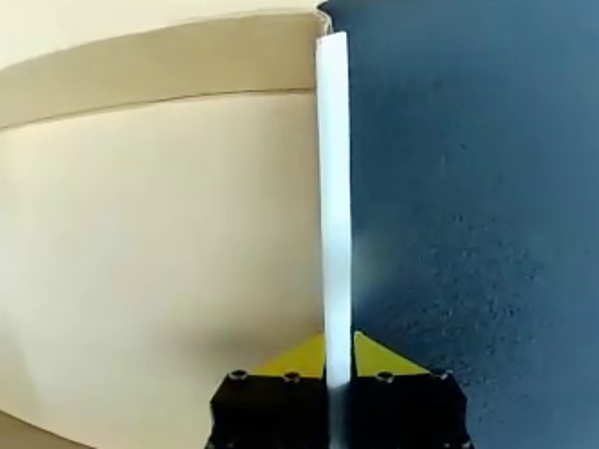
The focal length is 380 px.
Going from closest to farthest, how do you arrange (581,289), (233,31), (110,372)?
(233,31) → (581,289) → (110,372)

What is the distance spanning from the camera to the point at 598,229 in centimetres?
10.1

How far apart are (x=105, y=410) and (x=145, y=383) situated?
1.13 inches

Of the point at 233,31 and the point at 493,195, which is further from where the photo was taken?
the point at 493,195

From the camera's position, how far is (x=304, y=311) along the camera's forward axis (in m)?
0.121

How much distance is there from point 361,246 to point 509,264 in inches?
1.89

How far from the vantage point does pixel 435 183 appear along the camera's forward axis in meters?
0.107

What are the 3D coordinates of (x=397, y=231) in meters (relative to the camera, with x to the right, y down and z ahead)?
(0.029, 0.002, 0.109)

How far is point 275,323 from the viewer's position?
0.398 ft

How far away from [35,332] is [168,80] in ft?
0.386

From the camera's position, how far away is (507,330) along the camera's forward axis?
0.107m

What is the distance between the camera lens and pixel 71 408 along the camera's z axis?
0.129 m

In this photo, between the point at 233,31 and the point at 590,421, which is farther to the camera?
the point at 590,421

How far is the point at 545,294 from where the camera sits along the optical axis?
0.105 metres

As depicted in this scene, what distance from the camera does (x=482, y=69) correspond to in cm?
10.3

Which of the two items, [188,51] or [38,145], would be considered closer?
[188,51]

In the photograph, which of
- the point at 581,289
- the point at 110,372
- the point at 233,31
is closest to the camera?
the point at 233,31

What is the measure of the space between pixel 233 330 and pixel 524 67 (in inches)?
5.11

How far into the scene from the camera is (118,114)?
0.390 ft

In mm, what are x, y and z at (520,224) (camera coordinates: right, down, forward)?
(69, 1, 105)

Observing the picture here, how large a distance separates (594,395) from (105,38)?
20.0cm

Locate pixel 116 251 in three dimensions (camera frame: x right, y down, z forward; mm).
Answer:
(-63, 10, 120)

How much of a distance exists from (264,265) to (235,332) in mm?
25
